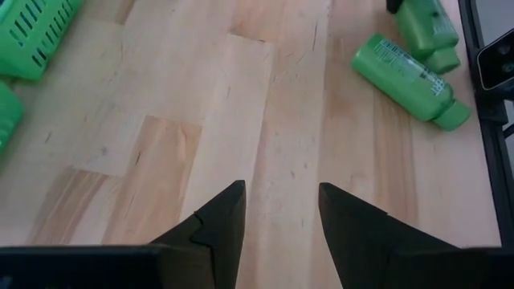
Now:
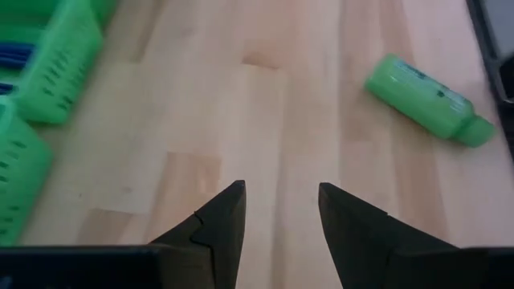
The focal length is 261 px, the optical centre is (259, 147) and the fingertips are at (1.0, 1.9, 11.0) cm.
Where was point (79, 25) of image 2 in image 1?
out of view
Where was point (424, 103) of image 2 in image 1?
[406, 85]
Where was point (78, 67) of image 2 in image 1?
[56, 19]
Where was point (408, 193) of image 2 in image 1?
[384, 172]
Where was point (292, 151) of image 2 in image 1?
[275, 124]
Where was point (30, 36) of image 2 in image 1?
out of view
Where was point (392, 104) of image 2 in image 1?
[375, 84]
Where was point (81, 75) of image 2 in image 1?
[59, 30]
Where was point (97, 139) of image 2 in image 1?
[74, 98]
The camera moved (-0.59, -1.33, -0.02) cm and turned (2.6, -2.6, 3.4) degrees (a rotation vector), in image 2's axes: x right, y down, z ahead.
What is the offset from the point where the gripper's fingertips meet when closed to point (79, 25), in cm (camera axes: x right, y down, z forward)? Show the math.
Match in image 1: out of view, so can't triangulate
Depth ≈ 19.0 cm
Right of the camera ≈ -13.3 cm
Down from the camera ≈ -9.0 cm
Offset = (right, down, depth) − fingertips = (-13.3, -9.0, 19.0) − (1.0, 1.9, 11.0) = (-14.3, -10.9, 8.0) cm
Between the fingers? no
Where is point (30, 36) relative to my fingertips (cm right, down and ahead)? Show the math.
Match in image 1: out of view, so can't triangulate
Depth ≈ 22.8 cm
Right of the camera ≈ -20.3 cm
Down from the camera ≈ -9.8 cm
Offset = (right, down, depth) − fingertips = (-20.3, -9.8, 22.8) − (1.0, 1.9, 11.0) = (-21.3, -11.7, 11.8) cm
Between the fingers? no
